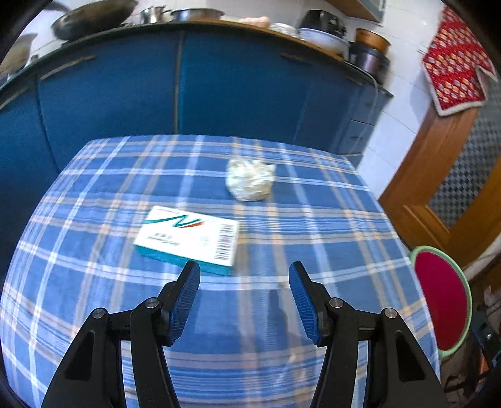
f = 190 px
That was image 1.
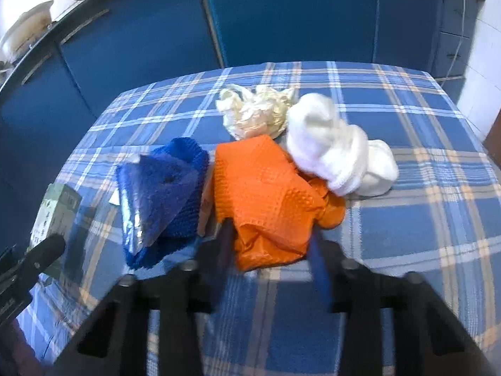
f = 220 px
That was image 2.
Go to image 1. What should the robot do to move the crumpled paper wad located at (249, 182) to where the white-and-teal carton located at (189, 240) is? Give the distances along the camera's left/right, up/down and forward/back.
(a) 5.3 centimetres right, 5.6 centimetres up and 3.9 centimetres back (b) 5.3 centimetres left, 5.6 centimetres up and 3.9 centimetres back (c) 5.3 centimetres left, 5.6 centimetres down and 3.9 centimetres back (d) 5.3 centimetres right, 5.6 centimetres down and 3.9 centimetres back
c
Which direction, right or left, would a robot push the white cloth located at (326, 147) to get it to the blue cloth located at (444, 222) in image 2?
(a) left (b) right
b
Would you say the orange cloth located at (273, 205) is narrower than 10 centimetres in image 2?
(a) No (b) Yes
b
